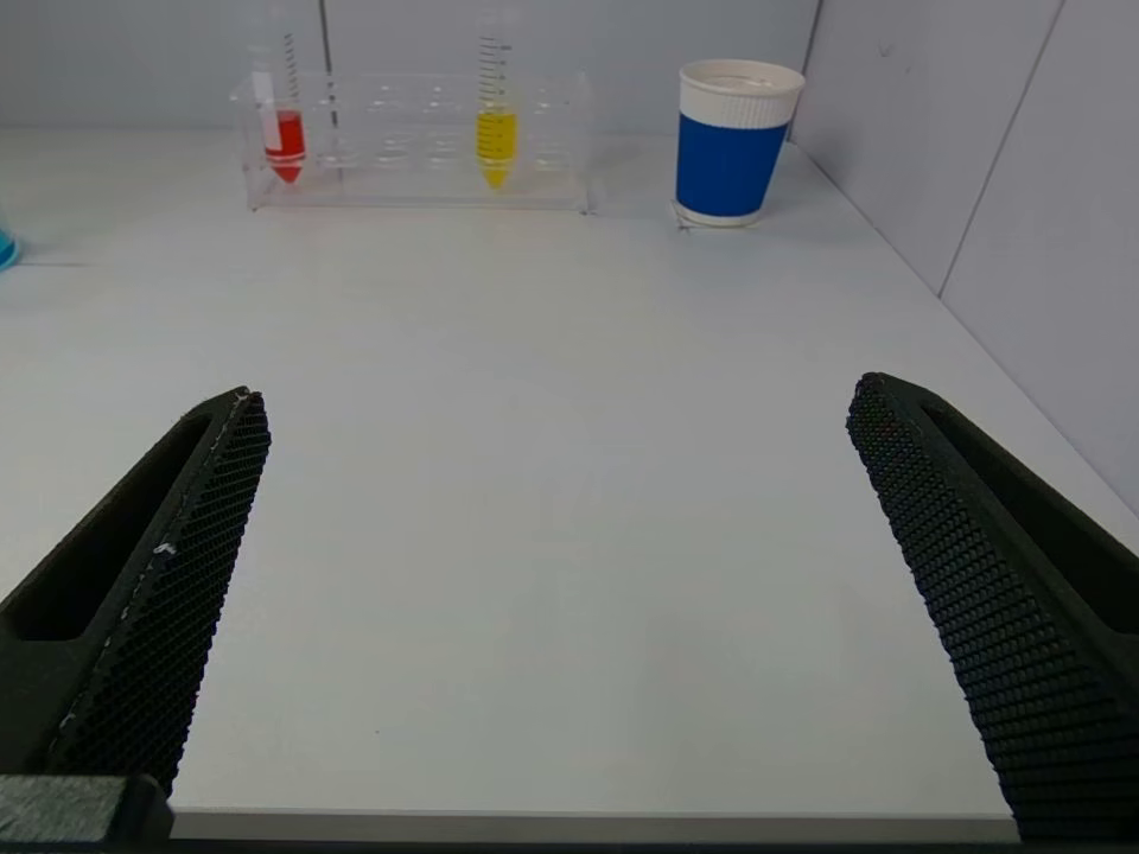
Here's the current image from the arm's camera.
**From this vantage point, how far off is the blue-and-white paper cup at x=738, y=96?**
46.0 cm, roughly.

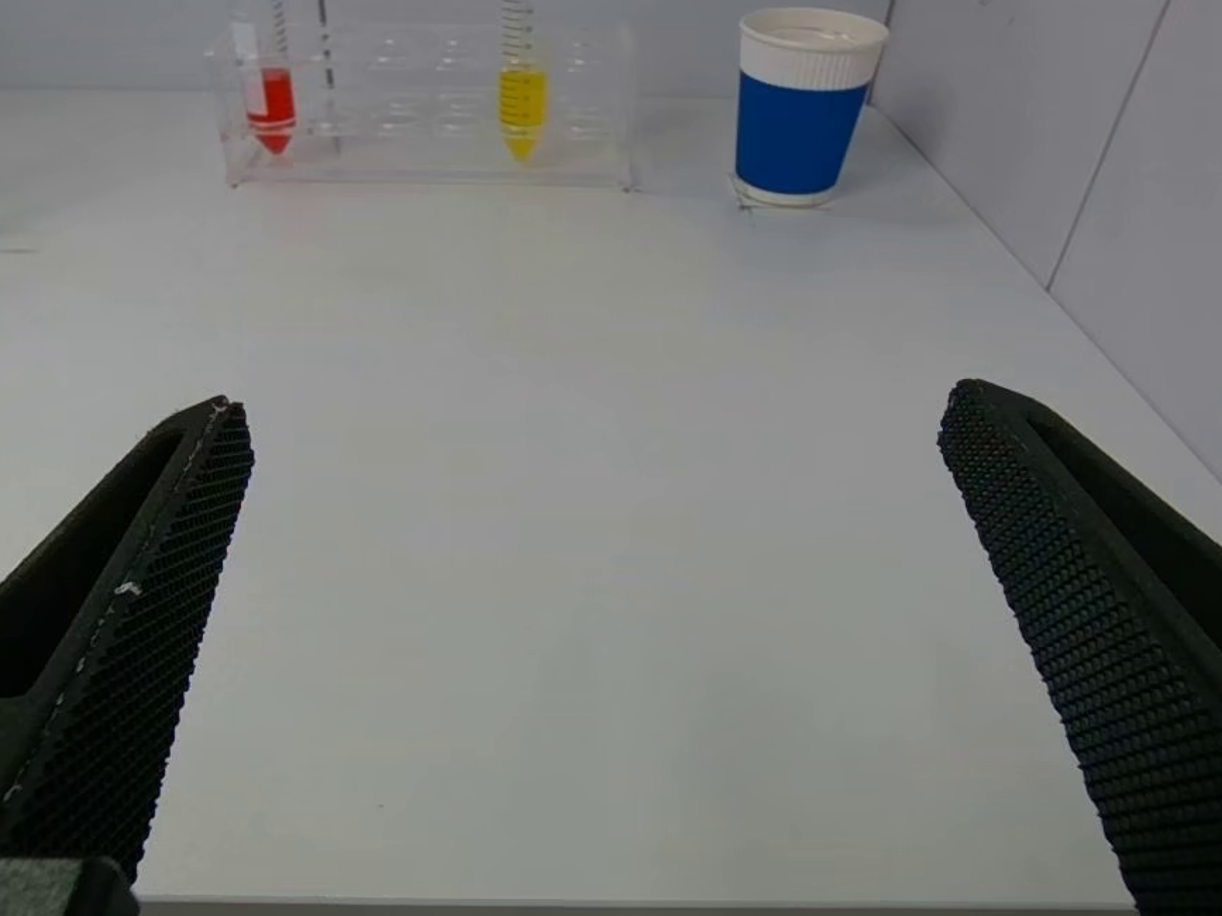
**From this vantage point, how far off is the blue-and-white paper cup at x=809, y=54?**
46.2 cm, roughly.

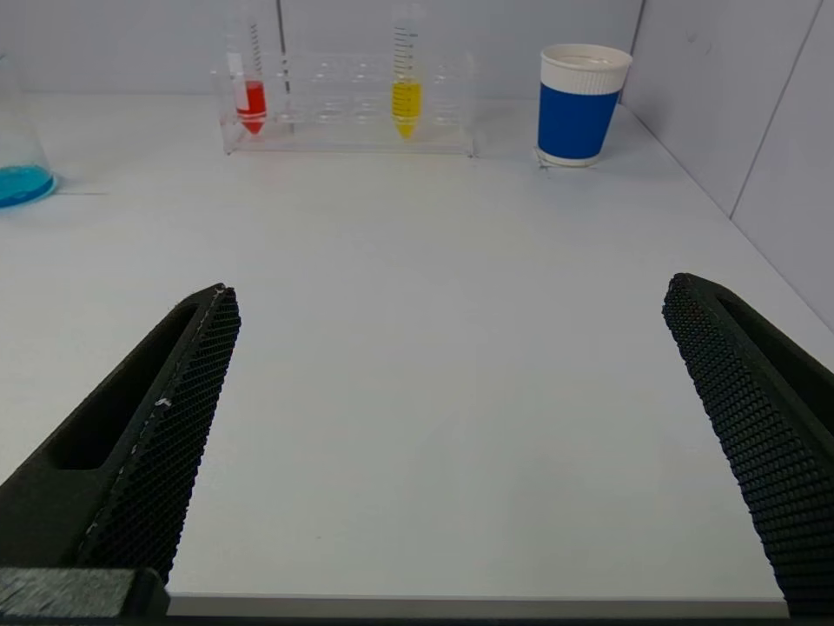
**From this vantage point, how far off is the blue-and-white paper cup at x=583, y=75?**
46.3 cm, roughly.

